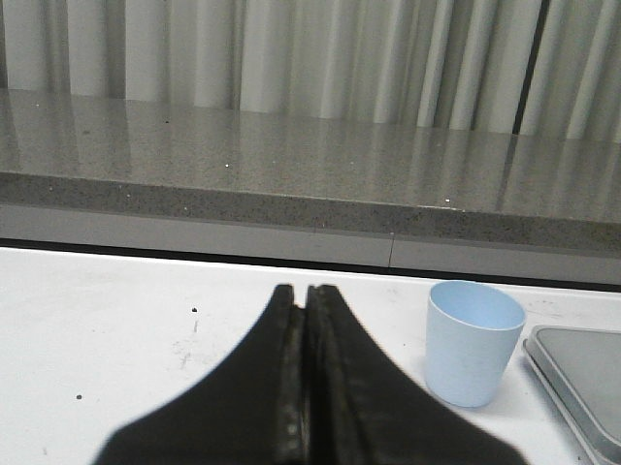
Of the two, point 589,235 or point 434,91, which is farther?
point 434,91

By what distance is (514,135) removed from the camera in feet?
3.800

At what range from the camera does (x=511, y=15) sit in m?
1.102

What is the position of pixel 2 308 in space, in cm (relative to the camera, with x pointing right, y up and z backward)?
(-30.0, -9.5, -46.6)

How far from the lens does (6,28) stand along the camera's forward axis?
110.6 centimetres

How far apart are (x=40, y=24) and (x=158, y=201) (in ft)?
2.705

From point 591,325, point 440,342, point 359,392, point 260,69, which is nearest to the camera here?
point 359,392

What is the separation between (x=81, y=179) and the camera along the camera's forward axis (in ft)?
1.852

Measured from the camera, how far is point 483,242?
1.935 ft

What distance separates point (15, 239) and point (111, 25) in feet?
2.375

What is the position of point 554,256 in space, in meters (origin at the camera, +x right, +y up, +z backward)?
(0.304, -0.057, -0.599)

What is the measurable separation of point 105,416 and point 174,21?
39.06 inches

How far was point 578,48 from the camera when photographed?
1133 mm

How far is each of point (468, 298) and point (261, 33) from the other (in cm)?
86.9

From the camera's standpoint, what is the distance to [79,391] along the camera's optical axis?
36.9 cm

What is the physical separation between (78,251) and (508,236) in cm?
53.3

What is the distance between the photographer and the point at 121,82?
118.4 centimetres

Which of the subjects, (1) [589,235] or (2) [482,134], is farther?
(2) [482,134]

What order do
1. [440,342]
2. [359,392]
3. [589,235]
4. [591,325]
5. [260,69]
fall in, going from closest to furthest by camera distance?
[359,392], [440,342], [591,325], [589,235], [260,69]

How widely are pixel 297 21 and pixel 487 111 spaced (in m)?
0.516

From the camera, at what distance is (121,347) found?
1.394 ft

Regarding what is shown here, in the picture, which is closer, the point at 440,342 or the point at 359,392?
the point at 359,392

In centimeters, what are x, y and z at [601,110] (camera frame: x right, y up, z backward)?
(71.8, 24.8, -118.9)
